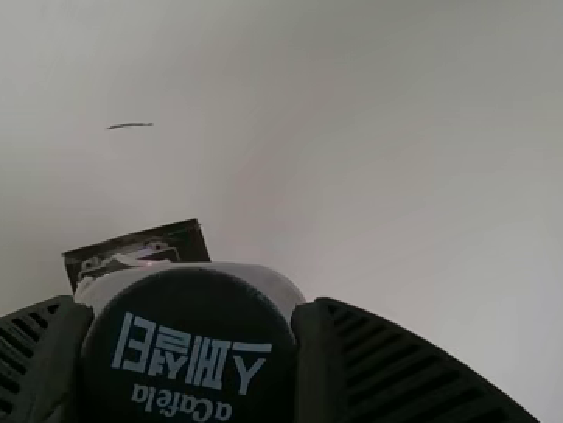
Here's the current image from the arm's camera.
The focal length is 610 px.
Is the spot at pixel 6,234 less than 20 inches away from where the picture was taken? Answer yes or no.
yes
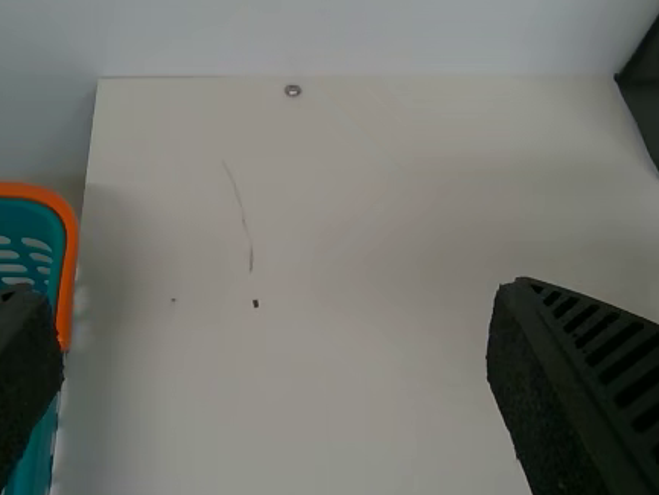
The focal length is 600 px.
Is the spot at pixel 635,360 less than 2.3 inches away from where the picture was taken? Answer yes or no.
no
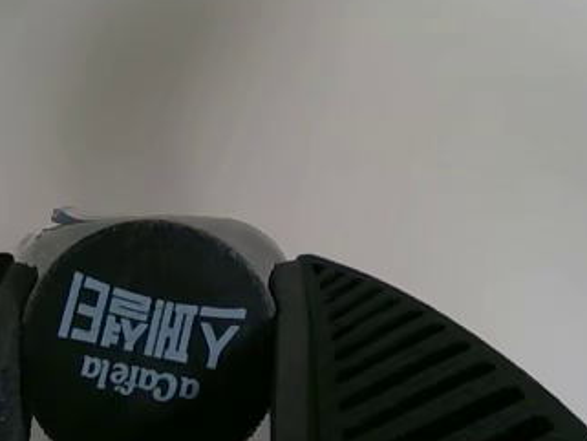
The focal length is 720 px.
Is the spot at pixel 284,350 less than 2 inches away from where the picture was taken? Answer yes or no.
no
